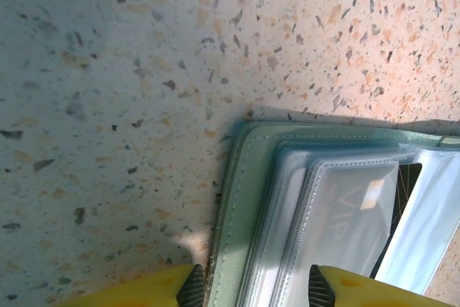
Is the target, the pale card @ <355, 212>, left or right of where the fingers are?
Right, judging by the image.

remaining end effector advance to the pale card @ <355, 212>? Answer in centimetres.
1.7 centimetres from the fingertips.

